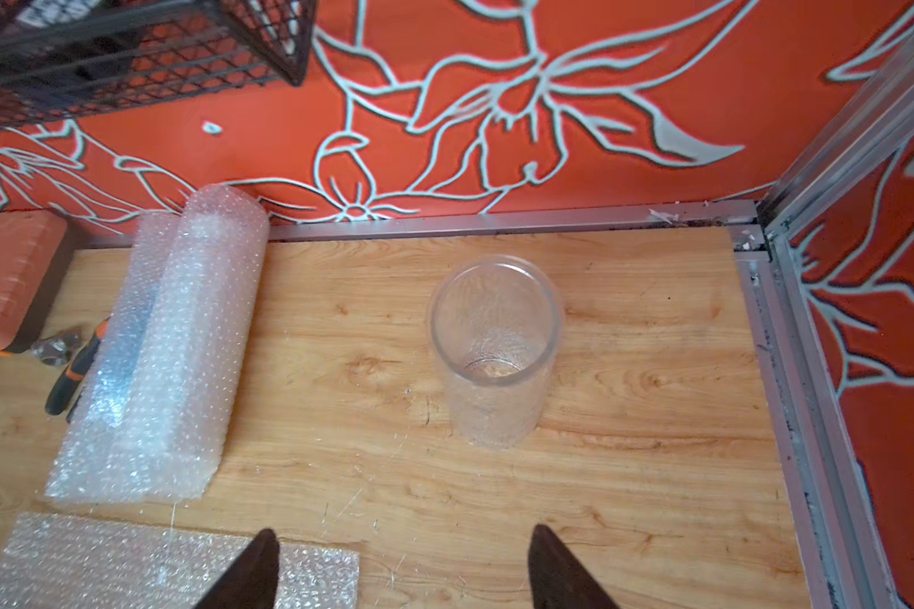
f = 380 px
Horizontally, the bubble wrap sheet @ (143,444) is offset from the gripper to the left.
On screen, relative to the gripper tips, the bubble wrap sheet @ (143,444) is higher.
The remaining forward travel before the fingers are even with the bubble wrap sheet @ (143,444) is 7.7 inches.
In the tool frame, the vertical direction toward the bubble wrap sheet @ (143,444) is down.
